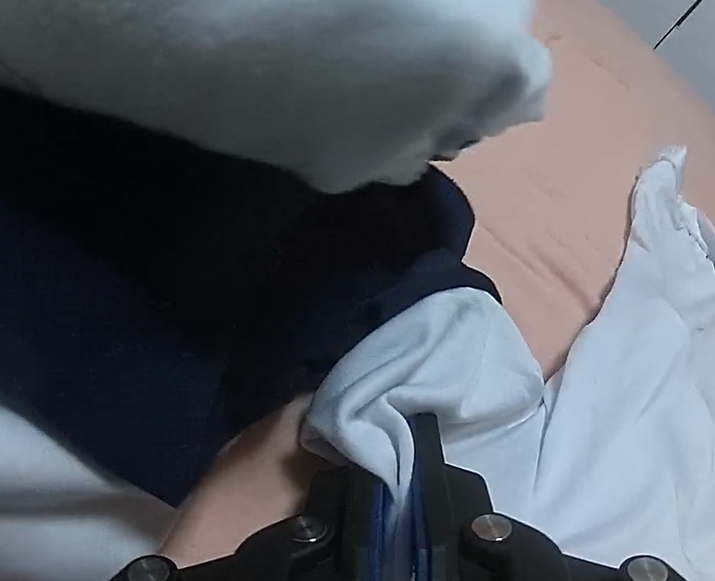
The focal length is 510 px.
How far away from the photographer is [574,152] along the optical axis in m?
0.302

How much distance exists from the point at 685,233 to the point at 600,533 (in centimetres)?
27.2

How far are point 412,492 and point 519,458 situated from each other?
0.052 meters

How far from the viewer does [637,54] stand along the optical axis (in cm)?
77.0

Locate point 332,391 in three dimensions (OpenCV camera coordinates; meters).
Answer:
(-0.005, 0.021, 0.107)

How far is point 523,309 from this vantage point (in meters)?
0.187

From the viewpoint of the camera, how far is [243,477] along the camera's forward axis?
4.35 inches

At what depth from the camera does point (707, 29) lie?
140.6 centimetres

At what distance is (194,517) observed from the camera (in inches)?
3.97

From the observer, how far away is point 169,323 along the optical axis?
8.2 centimetres

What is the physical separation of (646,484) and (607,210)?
17.8cm

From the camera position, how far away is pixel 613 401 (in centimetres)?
16.7

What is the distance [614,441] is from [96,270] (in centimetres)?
16.4

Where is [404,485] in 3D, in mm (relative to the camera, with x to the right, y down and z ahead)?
(9, 38, 94)

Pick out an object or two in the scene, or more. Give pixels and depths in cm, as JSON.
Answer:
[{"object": "pink bed", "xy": [575, 144], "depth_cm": 31.1}, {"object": "white shirt", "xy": [674, 417], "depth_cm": 18.5}]

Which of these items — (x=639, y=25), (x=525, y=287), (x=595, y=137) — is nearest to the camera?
(x=525, y=287)

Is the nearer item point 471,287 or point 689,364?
point 471,287

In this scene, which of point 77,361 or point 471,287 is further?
point 471,287
